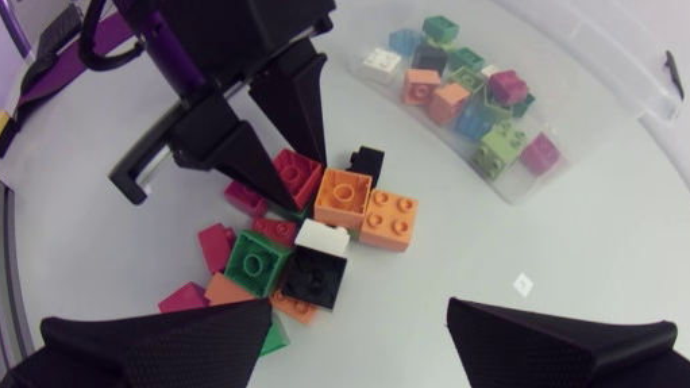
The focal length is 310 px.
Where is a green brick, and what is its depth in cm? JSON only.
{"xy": [439, 27], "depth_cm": 17.7}
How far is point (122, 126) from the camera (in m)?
0.26
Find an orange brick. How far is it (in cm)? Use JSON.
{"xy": [392, 210], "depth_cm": 19.5}
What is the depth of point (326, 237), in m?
0.20
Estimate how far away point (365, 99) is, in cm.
29.1
